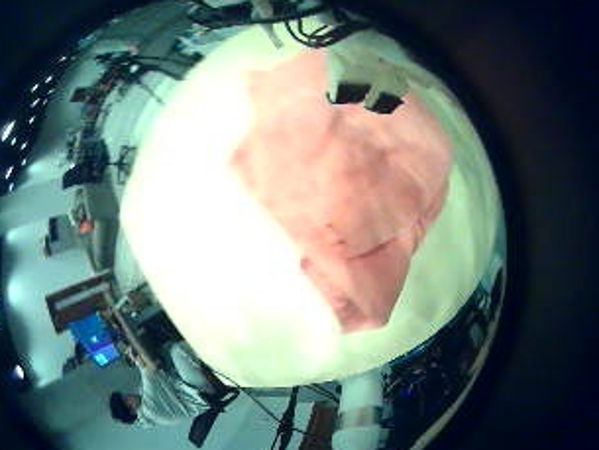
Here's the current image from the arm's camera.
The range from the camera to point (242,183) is 8.1in.
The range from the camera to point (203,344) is 10.4in.
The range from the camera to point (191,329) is 10.4in.
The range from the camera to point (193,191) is 8.9in.
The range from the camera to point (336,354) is 8.6in.
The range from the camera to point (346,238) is 5.4in.
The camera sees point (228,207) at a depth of 8.6in.
